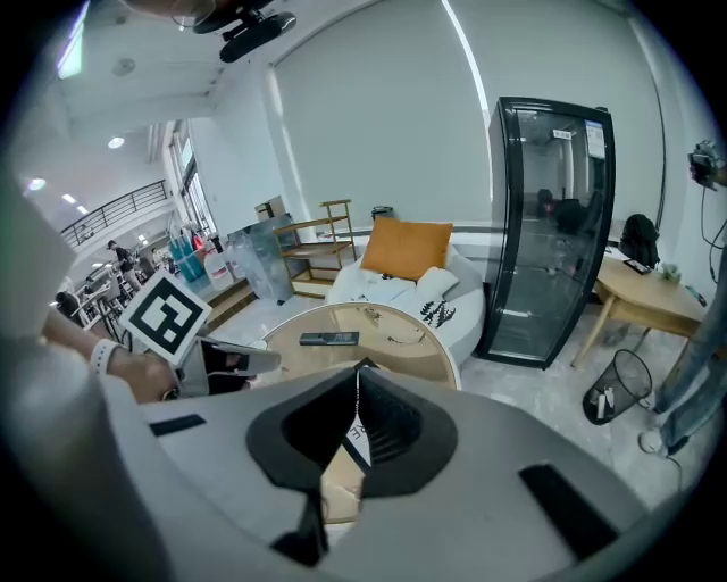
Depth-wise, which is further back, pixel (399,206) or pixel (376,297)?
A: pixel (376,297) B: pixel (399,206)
B
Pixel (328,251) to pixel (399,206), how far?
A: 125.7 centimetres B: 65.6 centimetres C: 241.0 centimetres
B
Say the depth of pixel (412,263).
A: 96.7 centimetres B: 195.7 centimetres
A
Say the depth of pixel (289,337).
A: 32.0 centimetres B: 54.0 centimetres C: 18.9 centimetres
B
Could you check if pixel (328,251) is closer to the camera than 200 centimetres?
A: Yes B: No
A
